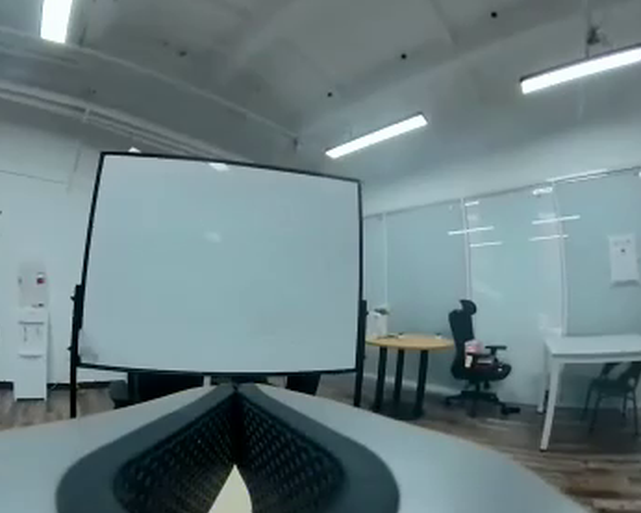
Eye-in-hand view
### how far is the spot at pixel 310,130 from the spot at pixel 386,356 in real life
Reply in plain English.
They're about 3.08 m apart.

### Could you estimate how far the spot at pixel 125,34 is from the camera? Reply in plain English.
Its depth is about 1.94 m.

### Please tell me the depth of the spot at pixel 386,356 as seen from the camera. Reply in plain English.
2.77 m or so.

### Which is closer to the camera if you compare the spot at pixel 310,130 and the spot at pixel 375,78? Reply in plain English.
I'd say the spot at pixel 375,78.

